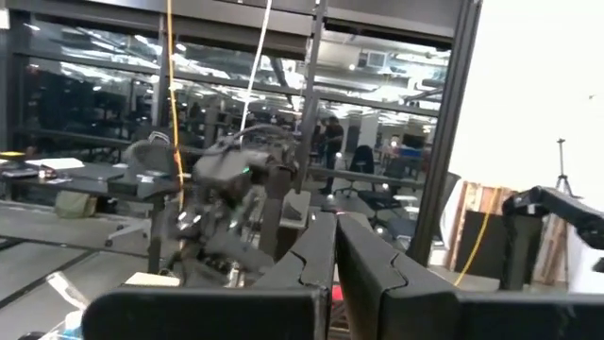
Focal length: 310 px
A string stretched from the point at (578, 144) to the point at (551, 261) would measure 4ft.
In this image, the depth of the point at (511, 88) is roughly 11ft.
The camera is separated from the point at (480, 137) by 11ft.
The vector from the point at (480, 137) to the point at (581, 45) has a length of 4ft.
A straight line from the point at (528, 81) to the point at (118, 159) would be 15ft long.
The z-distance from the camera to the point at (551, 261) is 11ft.
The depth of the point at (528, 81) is 10ft.
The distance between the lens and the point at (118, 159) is 11ft.
